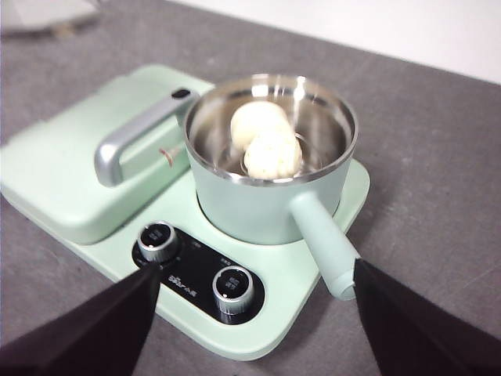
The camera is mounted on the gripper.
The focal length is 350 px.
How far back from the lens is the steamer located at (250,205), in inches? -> 11.5 inches
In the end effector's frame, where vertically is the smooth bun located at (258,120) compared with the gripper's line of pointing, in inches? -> 0.3 inches up
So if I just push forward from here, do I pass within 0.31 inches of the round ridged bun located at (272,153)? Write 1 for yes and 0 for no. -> 0
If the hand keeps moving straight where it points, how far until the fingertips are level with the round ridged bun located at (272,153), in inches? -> 7.9 inches
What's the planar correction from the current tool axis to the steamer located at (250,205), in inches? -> 0.2 inches left / 1.9 inches down
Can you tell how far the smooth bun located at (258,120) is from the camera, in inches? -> 13.7 inches
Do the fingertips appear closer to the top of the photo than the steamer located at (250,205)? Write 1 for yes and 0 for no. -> 0
